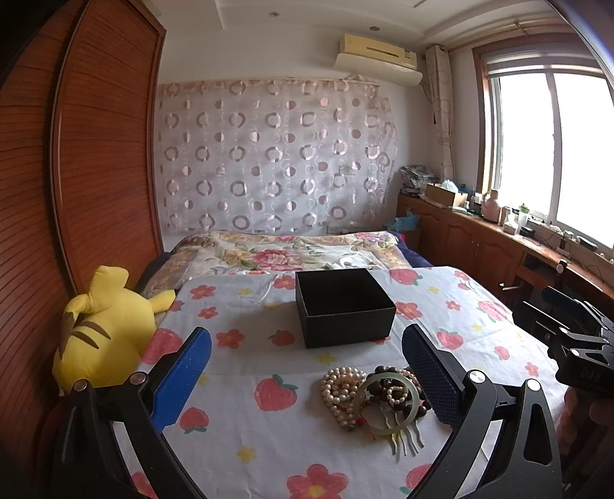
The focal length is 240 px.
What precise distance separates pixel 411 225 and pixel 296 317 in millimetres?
1853

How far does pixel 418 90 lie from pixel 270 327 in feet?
8.914

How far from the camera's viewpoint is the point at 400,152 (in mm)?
2083

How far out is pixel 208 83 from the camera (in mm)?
1543

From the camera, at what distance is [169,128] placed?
5.374ft

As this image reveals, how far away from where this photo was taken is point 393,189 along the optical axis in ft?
7.315

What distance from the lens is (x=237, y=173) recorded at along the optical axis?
195.2 cm

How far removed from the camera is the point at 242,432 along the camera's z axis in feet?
0.619

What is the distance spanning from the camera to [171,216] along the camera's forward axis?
197.9 cm

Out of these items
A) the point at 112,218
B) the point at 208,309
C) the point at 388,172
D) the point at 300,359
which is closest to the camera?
the point at 300,359

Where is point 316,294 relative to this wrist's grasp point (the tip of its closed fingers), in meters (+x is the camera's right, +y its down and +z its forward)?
(0.017, 0.024, 0.277)

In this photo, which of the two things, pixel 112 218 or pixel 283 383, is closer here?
pixel 283 383

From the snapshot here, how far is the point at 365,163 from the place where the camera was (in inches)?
81.59

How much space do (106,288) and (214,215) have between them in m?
1.733

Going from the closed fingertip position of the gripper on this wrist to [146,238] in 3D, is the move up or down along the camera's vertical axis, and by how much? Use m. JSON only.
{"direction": "up", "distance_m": 0.154}

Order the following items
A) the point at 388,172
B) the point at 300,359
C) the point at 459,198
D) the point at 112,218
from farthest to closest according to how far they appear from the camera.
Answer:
the point at 388,172, the point at 459,198, the point at 112,218, the point at 300,359

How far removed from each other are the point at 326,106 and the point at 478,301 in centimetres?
206.0

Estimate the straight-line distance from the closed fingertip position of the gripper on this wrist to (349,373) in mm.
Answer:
156

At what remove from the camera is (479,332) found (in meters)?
0.318

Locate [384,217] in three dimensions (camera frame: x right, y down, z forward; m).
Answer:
(0.804, -0.457, 2.326)

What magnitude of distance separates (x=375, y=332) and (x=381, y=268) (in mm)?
855

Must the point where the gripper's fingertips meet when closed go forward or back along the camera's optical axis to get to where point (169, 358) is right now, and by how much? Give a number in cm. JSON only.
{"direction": "back", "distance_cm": 5.4}

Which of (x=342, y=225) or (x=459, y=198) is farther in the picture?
(x=342, y=225)

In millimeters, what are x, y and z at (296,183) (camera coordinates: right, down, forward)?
(-96, -713, 2082)

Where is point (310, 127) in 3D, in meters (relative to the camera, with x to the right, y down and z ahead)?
(0.033, -1.201, 1.883)

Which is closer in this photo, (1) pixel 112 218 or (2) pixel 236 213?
(1) pixel 112 218

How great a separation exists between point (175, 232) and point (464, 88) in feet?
10.331
